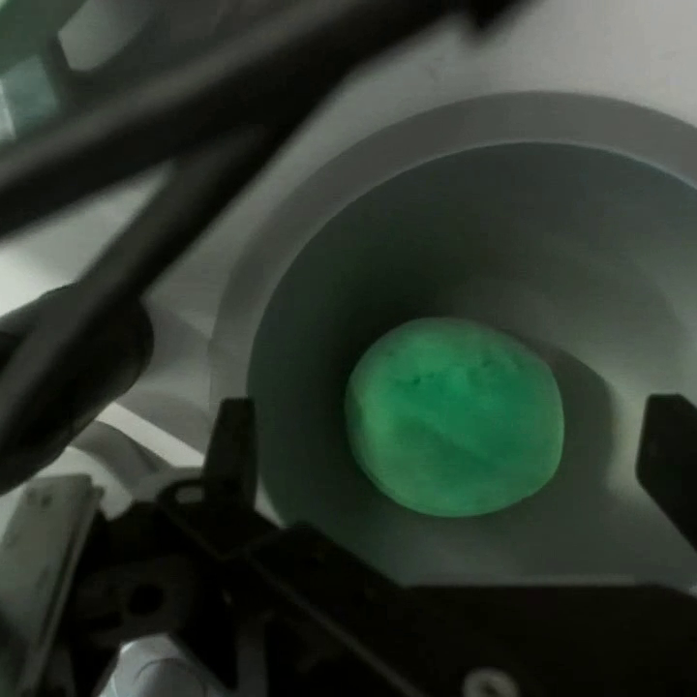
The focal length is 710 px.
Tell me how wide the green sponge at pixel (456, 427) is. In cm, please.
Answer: The green sponge at pixel (456, 427): about 6.1 centimetres.
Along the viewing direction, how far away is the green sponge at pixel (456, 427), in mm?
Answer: 194 millimetres from the camera.
